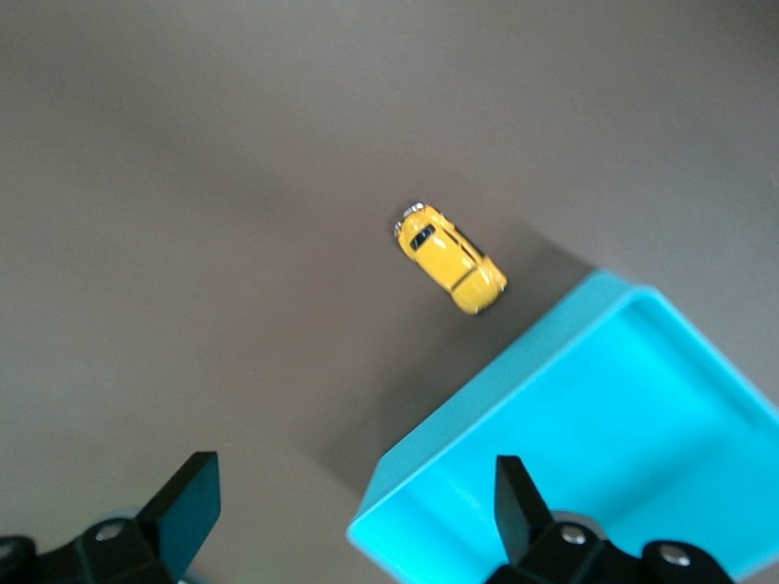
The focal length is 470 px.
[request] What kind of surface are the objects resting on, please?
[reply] A plain grey-brown surface
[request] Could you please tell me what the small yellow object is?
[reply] A toy car
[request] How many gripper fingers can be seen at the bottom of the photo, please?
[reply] Two
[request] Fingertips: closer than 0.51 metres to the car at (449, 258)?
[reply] Yes
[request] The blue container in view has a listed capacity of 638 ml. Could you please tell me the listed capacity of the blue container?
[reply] The blue container's listed capacity is 638 ml.
